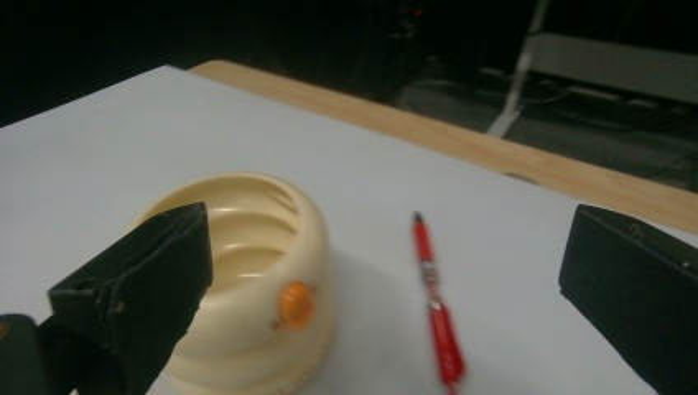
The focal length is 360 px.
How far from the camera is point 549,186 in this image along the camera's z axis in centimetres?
37.1

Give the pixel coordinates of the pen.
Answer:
(432, 300)

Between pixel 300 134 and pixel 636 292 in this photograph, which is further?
pixel 300 134

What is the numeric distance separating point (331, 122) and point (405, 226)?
0.615 ft

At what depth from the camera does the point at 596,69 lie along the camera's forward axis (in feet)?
4.598

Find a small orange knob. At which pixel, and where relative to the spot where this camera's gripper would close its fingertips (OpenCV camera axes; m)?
(298, 303), offset (-0.029, 0.037, 0.035)

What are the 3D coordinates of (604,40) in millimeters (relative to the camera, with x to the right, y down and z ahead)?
(988, -605, 1367)

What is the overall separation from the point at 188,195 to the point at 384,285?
5.73 inches

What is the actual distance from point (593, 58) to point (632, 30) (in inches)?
6.13

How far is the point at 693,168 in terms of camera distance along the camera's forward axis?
1.403 m

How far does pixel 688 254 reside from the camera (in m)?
0.065

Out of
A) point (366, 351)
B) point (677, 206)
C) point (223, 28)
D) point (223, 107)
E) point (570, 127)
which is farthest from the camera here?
point (570, 127)

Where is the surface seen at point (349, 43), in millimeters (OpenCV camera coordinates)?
(6, -648, 1505)

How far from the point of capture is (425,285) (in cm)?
25.6

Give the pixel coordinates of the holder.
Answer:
[249,280]

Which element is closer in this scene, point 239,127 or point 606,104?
point 239,127

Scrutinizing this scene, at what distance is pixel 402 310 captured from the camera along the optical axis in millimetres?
244

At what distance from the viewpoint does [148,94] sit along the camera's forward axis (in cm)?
49.8

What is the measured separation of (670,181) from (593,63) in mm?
538

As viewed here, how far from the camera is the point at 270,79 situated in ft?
1.886
